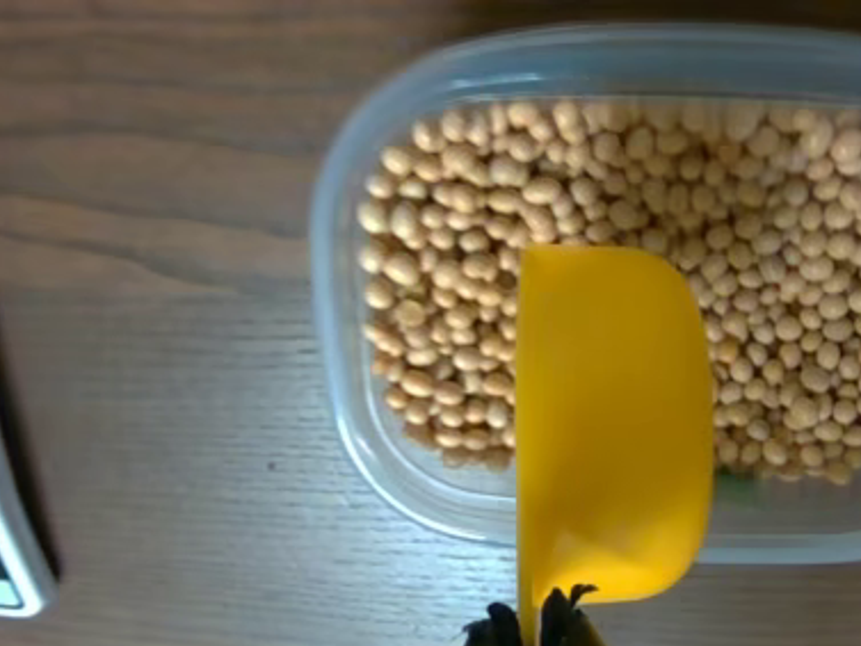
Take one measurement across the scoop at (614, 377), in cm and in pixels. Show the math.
True size ≈ 5.5 cm
Edge pixels: (614, 249), (614, 601)
Size in the image = 601 − 249 = 352 px
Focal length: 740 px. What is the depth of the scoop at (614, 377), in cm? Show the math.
Depth = focal length × true size / size in the image = 740 × 5.5 / 352 = 11.6 cm
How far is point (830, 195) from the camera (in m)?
0.166
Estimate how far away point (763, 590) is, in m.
0.280
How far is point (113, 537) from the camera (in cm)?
29.7
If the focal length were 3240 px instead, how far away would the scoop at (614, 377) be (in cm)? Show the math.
Depth = focal length × true size / size in the image = 3240 × 5.5 / 352 = 50.6 cm
